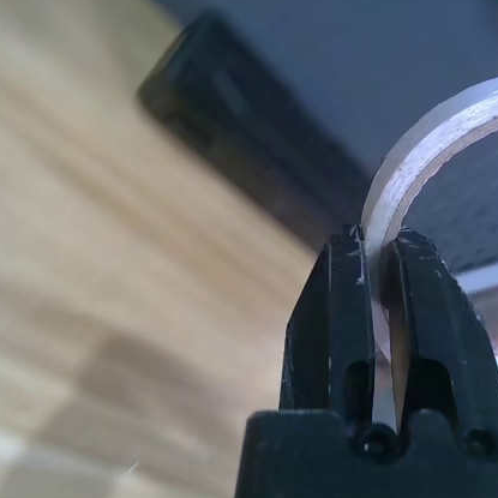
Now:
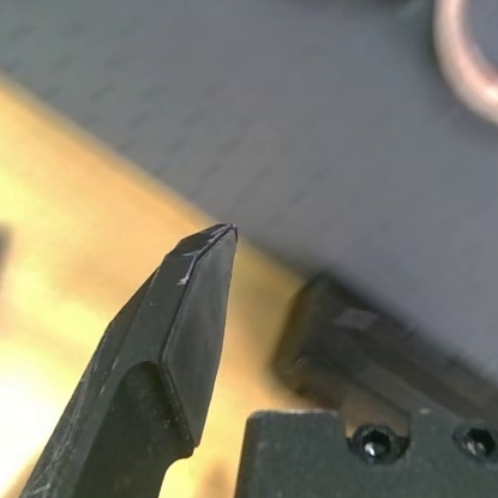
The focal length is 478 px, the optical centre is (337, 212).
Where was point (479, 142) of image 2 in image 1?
out of view
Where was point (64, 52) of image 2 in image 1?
out of view
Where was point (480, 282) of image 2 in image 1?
[365, 55]
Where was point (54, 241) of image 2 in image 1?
out of view
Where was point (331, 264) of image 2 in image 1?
[217, 16]
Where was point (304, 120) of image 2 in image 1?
out of view
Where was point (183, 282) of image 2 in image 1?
on the gripper
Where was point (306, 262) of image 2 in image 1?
[189, 10]
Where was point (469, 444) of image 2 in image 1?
on the gripper
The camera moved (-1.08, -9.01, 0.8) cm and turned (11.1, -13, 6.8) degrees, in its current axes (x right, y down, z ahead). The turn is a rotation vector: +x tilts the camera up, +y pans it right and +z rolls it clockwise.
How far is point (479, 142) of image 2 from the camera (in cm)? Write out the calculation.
In image 1: out of view, so can't triangulate
Estimated depth ≈ 24.1 cm
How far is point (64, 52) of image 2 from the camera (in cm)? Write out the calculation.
In image 1: out of view, so can't triangulate
Estimated depth ≈ 25.9 cm
